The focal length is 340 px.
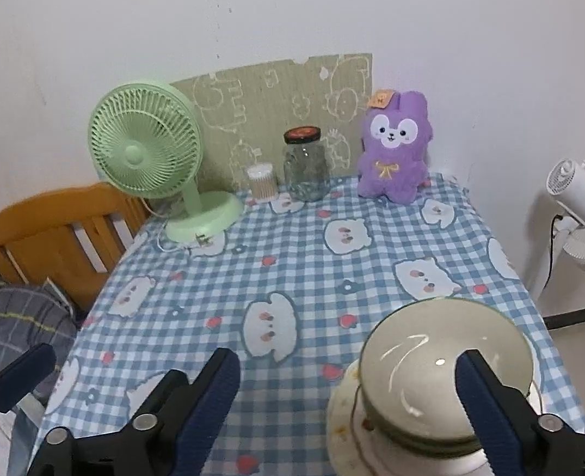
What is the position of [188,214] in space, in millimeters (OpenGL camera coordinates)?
(-218, 50, -679)

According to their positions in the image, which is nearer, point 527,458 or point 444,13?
point 527,458

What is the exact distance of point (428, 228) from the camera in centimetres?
54.6

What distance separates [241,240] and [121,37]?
529 mm

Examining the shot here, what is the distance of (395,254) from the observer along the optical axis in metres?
0.503

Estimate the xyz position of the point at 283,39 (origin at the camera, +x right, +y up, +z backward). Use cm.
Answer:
(-3.2, 38.9, -57.8)

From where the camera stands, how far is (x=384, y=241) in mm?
530

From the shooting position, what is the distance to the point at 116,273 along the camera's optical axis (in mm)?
596

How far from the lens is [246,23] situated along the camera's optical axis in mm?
559

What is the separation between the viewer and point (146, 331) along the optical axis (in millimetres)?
460

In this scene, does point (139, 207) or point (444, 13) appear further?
point (139, 207)

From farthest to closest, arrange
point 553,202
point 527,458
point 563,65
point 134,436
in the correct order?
1. point 553,202
2. point 563,65
3. point 134,436
4. point 527,458

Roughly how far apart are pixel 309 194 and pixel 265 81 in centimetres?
25.3

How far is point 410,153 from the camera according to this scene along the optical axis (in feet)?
1.910

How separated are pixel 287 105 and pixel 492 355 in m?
0.600

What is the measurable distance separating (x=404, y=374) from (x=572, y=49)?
815 mm

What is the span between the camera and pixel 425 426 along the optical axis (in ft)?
0.565

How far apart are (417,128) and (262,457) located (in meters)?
0.578

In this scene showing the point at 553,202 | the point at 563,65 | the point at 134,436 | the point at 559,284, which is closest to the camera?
the point at 134,436

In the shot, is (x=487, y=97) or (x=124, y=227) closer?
(x=487, y=97)

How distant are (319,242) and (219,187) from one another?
0.331m

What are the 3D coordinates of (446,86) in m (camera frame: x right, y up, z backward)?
(0.307, 0.326, -0.598)

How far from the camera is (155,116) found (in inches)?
17.93
